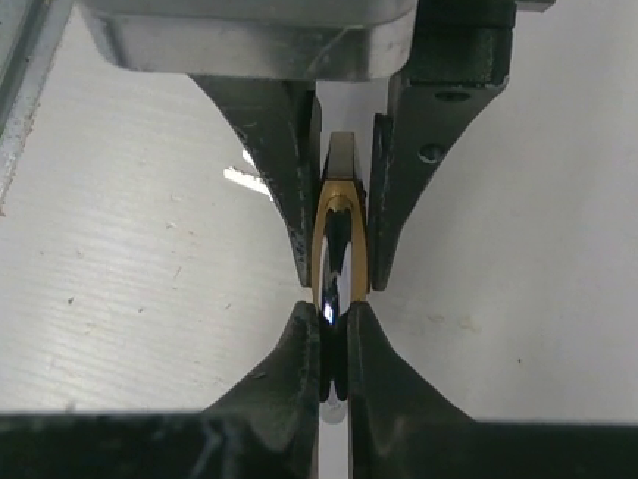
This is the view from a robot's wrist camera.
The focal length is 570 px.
Measure how far the spot at column 213, row 365 and the spot at column 22, row 149 are from each other. I need it in centimeters.

Just about 12.3 cm.

How far back from the lens is the spot at column 346, row 332? I need it in centimeters.

About 12.9 cm.

Please determine how far apart the spot at column 91, row 287 and the spot at column 531, row 162 are. I need it in centimeters.

approx 19.3 cm

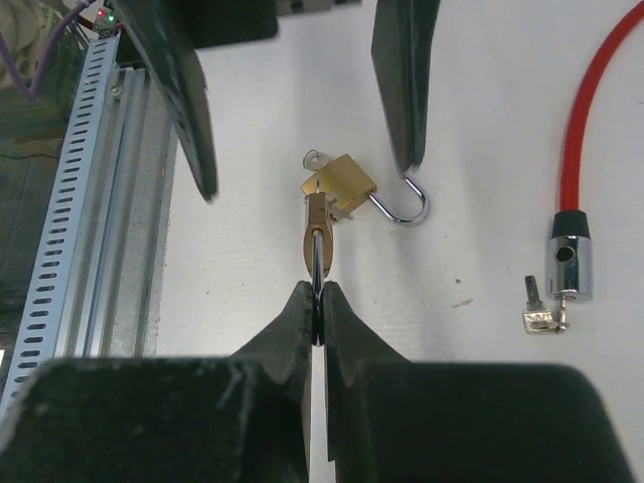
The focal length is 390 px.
Measure how far the spot at column 491, row 54 and the spot at column 166, row 350 are from each other. I need it in centimeters.

Just about 37.3 cm.

How far back from the lens is the spot at column 474, row 201? I need it in centimeters.

About 30.2 cm.

Please determine how far apart the spot at column 614, row 172 and the spot at column 46, row 234 are. I need it in centimeters.

approx 48.4 cm

